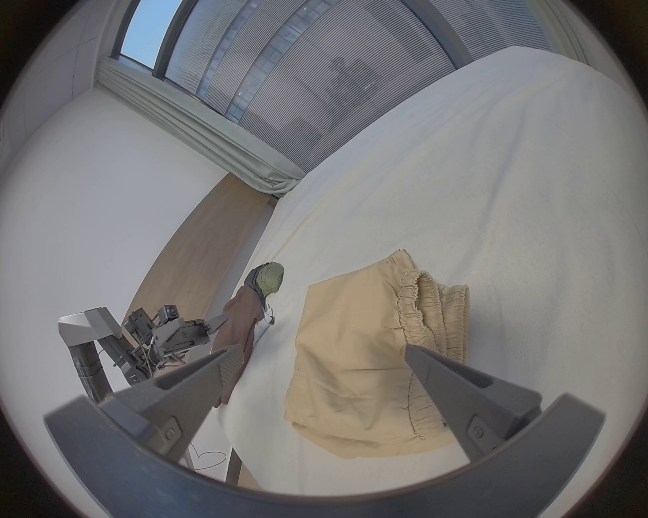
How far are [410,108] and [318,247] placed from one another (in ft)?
2.332

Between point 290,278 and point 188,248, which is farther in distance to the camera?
point 188,248

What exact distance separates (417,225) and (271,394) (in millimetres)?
428

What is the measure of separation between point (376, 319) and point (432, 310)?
0.077m

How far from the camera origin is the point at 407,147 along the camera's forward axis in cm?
40.1

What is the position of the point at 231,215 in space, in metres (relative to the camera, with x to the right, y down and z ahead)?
(-0.636, -0.302, 1.103)

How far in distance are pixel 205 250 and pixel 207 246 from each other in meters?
0.026

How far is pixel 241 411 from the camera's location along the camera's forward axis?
0.335m

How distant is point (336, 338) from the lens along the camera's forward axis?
0.786 feet

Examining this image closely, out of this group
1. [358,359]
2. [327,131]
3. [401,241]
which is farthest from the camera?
[327,131]

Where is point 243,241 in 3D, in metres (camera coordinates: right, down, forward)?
(-0.539, -0.120, 1.107)

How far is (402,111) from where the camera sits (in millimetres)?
587

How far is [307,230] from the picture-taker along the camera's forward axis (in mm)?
588

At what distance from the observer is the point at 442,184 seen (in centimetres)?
25.6

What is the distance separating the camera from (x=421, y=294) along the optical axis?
16.0 centimetres

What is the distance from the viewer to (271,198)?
136.7 centimetres

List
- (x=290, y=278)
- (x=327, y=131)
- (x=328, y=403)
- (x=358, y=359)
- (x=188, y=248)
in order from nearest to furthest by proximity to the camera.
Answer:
(x=328, y=403) < (x=358, y=359) < (x=290, y=278) < (x=188, y=248) < (x=327, y=131)

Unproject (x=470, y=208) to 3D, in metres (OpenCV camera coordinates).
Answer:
(0.204, -0.070, 0.197)

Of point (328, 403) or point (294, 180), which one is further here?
point (294, 180)

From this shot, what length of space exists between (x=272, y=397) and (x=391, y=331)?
11.39 inches

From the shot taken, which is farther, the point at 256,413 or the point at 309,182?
the point at 309,182

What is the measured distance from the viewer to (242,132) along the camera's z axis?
98.1 centimetres
